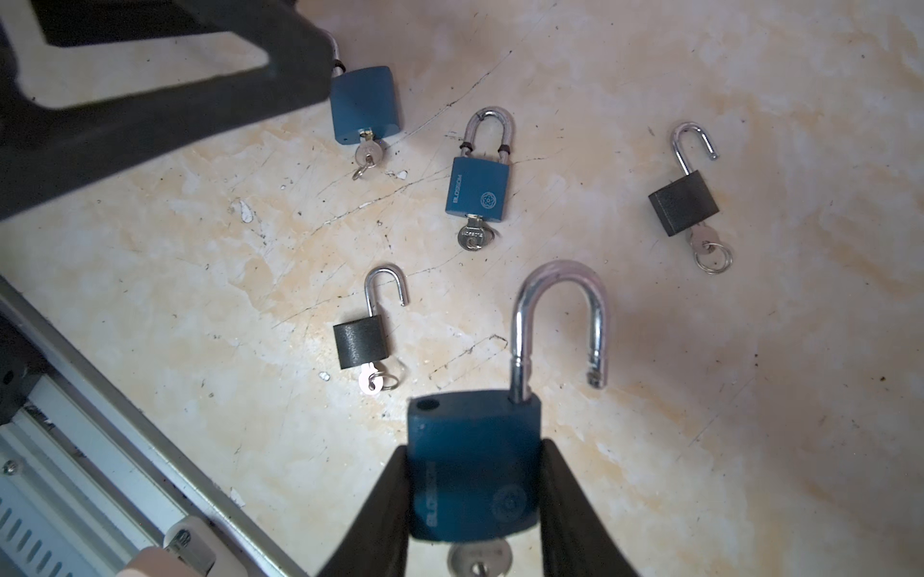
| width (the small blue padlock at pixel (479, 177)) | 4 cm |
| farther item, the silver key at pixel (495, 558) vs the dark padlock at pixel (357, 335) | the dark padlock |
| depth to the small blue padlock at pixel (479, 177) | 21 cm |
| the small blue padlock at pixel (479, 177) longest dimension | 9 cm |
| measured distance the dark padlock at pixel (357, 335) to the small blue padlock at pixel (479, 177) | 12 cm |
